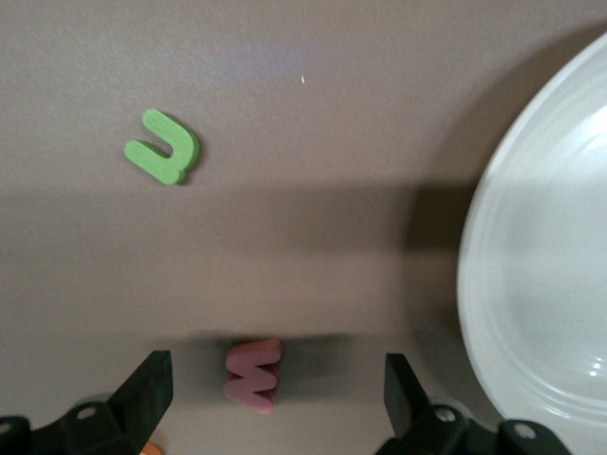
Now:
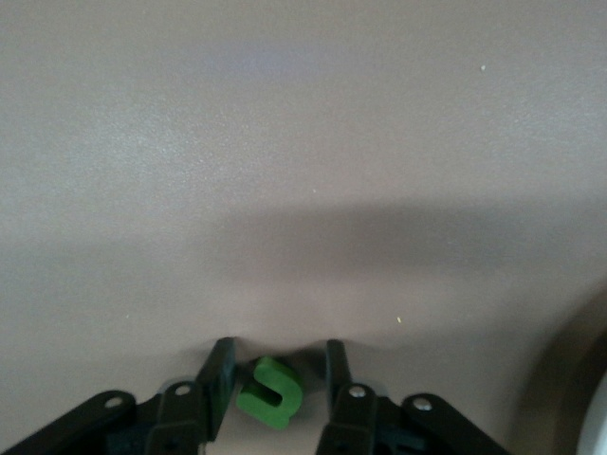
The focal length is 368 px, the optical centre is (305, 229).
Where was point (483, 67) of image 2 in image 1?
out of view
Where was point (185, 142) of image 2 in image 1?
out of view
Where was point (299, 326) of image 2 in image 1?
[195, 81]
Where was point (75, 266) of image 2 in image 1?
out of view
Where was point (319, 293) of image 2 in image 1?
[217, 44]
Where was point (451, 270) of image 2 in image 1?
[360, 28]
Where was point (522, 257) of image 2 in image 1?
[436, 19]
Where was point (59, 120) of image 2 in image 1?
out of view
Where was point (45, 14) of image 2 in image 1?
out of view
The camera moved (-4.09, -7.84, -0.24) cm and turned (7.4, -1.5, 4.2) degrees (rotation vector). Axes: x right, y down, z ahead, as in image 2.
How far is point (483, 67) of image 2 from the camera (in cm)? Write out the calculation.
Match in image 1: out of view, so can't triangulate
Depth ≈ 14.6 cm
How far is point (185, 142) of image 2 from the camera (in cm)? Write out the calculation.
Match in image 1: out of view, so can't triangulate
Depth ≈ 15.1 cm
